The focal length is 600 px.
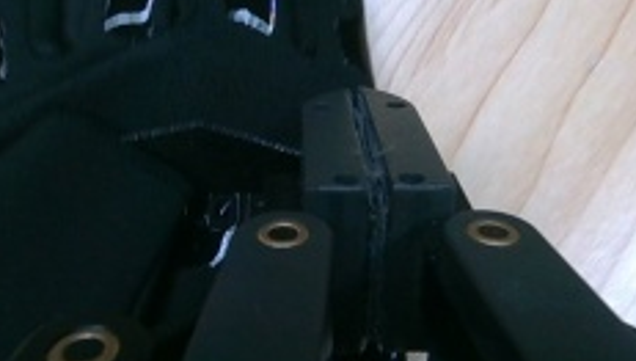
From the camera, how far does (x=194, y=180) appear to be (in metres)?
0.107

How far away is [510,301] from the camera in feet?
0.208

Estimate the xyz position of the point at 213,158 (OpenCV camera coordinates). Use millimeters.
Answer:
(-19, -4, 106)

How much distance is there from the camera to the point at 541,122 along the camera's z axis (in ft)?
0.419

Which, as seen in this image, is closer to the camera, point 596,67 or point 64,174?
point 64,174

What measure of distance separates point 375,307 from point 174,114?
4.9 cm

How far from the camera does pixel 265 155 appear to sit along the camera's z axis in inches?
4.12

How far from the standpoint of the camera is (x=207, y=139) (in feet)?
0.343

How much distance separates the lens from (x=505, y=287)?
0.065m

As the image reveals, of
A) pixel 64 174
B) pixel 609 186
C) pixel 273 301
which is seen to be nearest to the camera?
pixel 273 301

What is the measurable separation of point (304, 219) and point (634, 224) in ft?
0.260

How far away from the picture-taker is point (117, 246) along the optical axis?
0.327 ft

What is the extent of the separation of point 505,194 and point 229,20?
6.6 centimetres

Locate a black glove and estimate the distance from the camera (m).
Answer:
(100, 95), 0.108 m

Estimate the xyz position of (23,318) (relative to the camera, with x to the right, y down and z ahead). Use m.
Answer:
(-0.046, 0.022, 0.095)

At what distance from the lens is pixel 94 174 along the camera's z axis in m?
0.103

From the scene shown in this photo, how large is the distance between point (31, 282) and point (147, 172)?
2.5cm

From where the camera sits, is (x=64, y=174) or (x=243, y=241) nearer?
(x=243, y=241)
